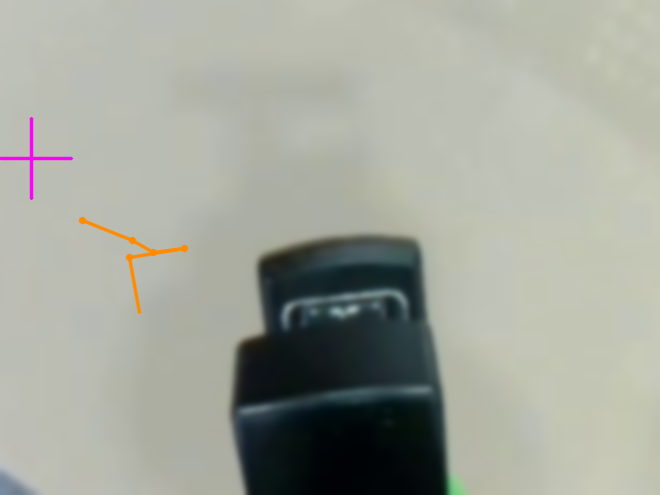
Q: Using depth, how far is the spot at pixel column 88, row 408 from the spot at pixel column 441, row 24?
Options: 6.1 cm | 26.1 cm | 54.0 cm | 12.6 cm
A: 26.1 cm
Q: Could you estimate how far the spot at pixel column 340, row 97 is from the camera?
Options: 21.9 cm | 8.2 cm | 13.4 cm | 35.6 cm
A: 35.6 cm
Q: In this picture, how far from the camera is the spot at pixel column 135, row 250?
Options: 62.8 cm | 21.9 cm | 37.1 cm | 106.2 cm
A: 37.1 cm
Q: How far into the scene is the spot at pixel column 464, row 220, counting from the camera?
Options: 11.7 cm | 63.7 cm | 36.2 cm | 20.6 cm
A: 36.2 cm
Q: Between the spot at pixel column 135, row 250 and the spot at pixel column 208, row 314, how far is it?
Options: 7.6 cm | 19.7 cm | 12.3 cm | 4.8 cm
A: 4.8 cm
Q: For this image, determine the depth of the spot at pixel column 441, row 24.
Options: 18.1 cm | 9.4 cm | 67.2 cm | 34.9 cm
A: 34.9 cm
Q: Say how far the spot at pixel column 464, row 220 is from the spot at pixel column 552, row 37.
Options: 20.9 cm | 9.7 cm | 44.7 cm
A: 9.7 cm
